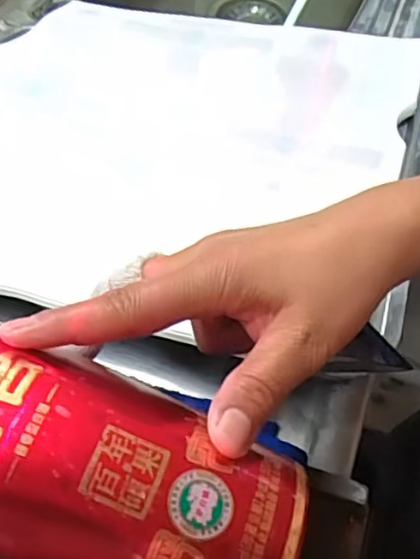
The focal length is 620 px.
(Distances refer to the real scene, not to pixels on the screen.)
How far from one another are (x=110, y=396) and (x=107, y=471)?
3.0cm

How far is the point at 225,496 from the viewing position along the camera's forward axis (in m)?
0.220

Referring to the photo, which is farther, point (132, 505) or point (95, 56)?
point (95, 56)

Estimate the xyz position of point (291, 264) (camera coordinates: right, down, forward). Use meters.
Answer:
(0.033, -0.006, 0.255)

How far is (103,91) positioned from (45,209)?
12.2 cm

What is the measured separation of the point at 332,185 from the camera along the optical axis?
0.436m

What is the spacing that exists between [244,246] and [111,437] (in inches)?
3.82

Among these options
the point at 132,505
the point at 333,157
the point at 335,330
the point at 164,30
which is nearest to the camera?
the point at 132,505

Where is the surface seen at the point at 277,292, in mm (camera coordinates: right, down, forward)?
(27, 5, 251)

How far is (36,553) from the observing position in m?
0.218

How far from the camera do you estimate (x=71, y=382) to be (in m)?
0.230

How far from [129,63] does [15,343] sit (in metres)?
0.371

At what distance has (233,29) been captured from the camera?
54.7 centimetres

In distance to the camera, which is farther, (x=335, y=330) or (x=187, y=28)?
(x=187, y=28)

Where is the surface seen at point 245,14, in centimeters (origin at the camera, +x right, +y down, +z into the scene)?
(4.1, -31.0, 71.7)

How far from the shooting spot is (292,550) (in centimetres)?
23.6

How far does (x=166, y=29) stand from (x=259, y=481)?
0.442 metres

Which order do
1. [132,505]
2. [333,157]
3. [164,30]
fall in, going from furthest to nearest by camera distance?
[164,30], [333,157], [132,505]

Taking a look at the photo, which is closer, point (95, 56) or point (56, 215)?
point (56, 215)

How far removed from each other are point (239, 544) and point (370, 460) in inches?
8.39

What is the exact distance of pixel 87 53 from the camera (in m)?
0.542

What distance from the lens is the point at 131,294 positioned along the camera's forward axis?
246 millimetres

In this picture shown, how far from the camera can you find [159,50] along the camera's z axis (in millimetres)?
540
